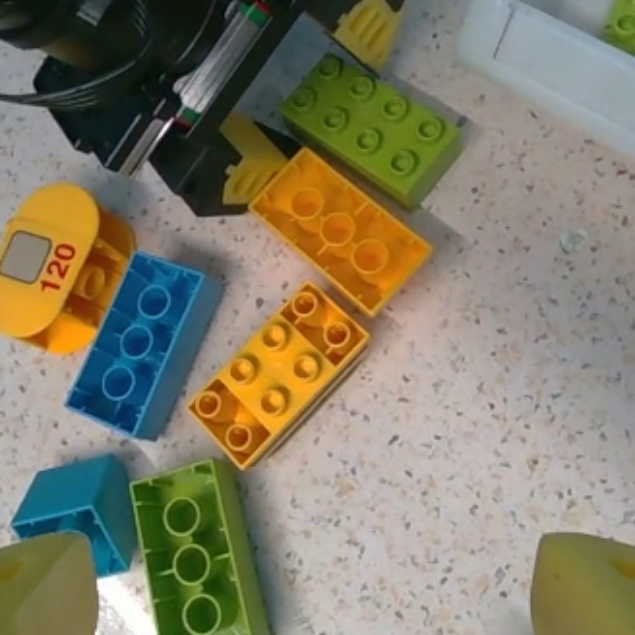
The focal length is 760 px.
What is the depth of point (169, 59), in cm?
21.2
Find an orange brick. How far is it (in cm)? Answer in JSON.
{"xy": [337, 229], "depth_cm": 27.3}
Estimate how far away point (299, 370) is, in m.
0.261
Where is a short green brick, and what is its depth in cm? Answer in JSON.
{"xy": [198, 566], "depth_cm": 25.4}
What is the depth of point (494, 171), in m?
0.285
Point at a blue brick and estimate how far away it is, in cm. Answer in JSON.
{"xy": [138, 343], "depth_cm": 28.2}
